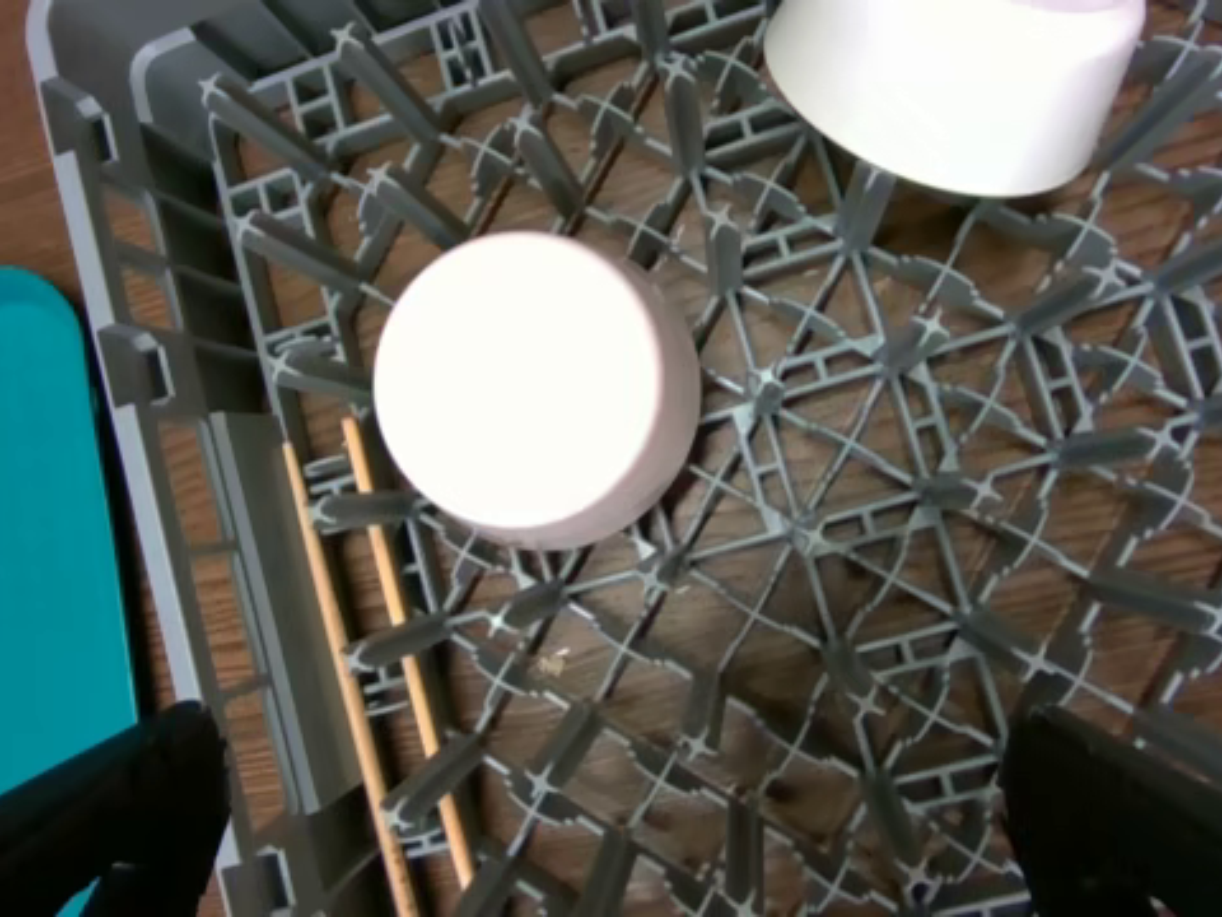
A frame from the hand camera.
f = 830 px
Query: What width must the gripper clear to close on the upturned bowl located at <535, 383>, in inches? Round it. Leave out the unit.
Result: 4
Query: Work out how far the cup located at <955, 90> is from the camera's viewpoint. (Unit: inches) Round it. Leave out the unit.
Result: 9
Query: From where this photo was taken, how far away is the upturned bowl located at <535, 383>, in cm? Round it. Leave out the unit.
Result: 27
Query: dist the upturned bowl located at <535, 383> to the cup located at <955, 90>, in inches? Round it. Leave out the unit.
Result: 6
